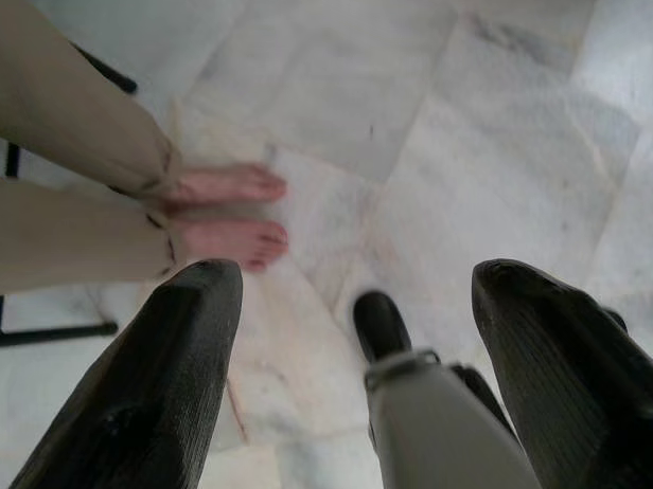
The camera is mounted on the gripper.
Question: Estimate the camera's range to the point at (x=306, y=178).
1. 69.8 cm 2. 39.9 cm
Answer: 1

Question: Can you tell if the point at (x=333, y=326) is more than 30 cm away from the camera?
1. No 2. Yes
Answer: 2

Question: distance camera the point at (x=632, y=133)
1. 37.0 cm 2. 65.6 cm
Answer: 2

